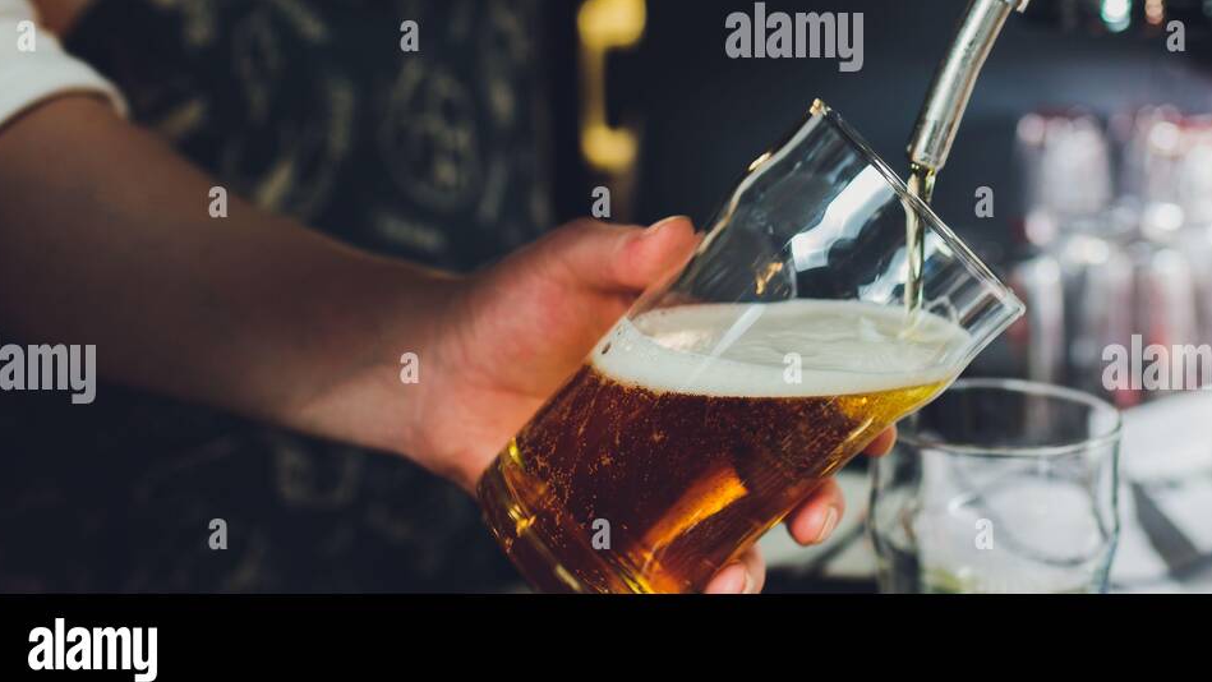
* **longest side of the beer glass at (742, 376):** 15.1 cm
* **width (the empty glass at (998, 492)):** 8.4 cm
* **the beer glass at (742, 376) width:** 6.9 cm
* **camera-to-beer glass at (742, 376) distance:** 49.4 cm
